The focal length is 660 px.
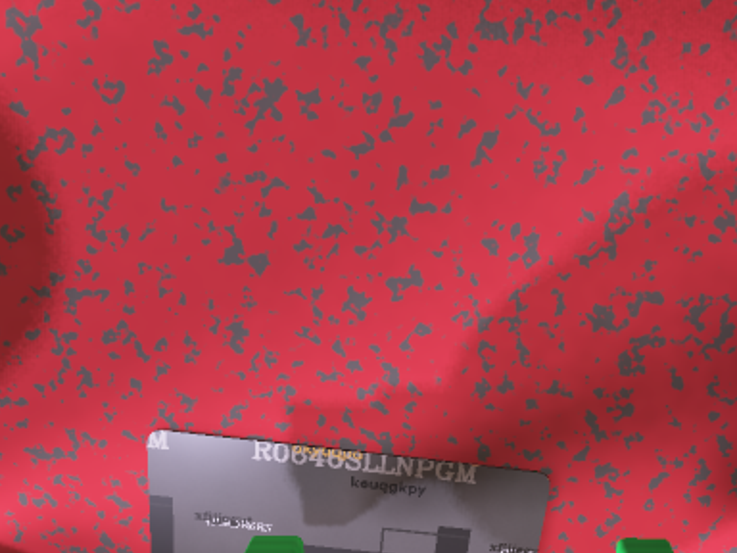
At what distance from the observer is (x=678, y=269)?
0.399 ft

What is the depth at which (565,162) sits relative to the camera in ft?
0.396

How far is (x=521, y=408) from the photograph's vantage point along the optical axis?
131mm

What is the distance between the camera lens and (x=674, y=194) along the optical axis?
0.391 feet

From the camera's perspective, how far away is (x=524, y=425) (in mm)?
132

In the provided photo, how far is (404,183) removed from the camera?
0.413 ft

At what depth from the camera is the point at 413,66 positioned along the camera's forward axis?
0.122 metres

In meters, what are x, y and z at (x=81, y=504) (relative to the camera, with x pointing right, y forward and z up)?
(-0.062, 0.149, -0.050)

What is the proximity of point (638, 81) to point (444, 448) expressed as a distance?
8.0 cm

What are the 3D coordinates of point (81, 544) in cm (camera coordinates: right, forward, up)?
(-6.3, 15.2, -6.1)

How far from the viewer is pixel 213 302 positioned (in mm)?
136

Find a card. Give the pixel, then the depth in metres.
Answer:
(357, 534), 0.142 metres
